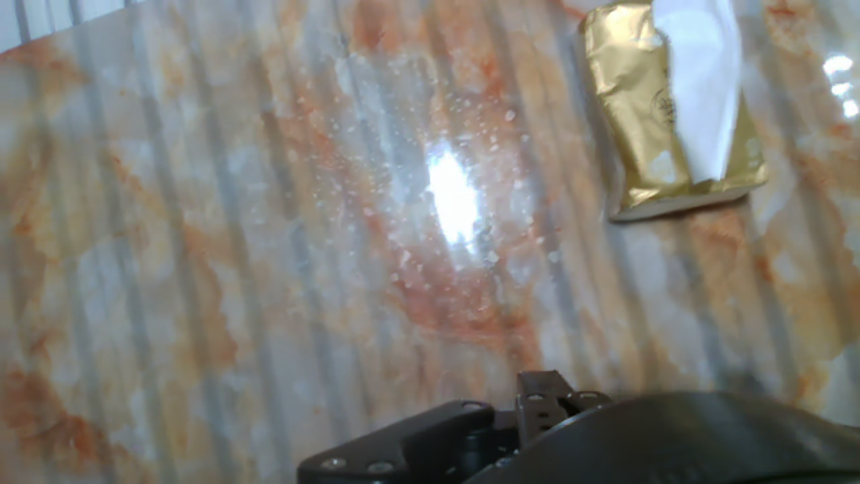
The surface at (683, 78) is 61 mm above the table.
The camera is 447 mm above the table.
